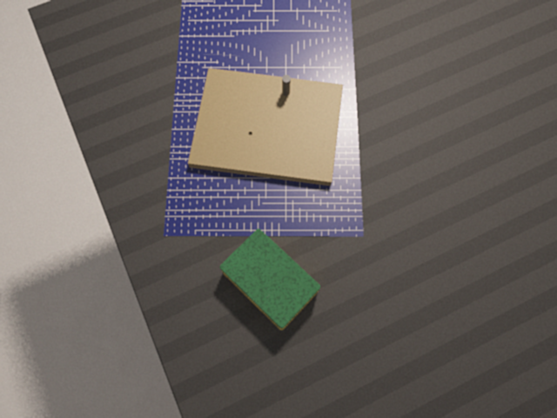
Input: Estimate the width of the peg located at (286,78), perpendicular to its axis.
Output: about 11 mm
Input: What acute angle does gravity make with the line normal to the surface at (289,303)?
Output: about 0 deg
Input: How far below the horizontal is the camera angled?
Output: about 72 deg
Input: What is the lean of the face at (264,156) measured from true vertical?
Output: about 90 deg
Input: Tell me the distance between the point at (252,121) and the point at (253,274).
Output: about 214 mm
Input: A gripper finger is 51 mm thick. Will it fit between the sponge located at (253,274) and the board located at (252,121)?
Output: yes
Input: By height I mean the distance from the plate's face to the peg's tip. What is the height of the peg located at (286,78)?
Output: about 34 mm
